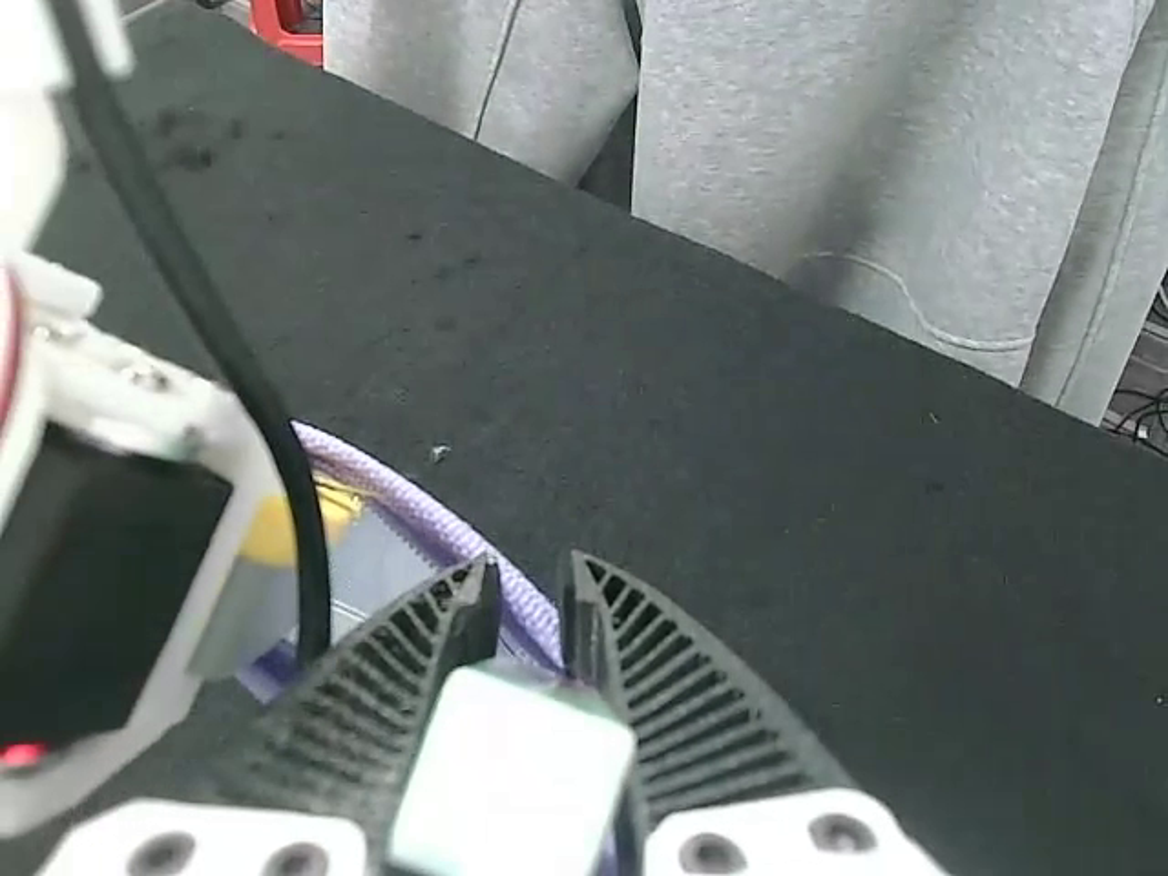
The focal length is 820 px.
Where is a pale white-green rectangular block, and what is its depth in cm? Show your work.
Pixel: (504, 767)
Endpoints: (421, 750), (612, 821)
Span in the image = √((612 - 421)² + (821 - 750)²) = 204 px
Physical span ≈ 2.0 cm
Depth = focal length · physical span / span in the image = 820 · 2.0 / 204 = 8.0 cm
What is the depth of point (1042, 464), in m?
0.359
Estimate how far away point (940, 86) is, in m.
0.493
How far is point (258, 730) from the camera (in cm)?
8.9
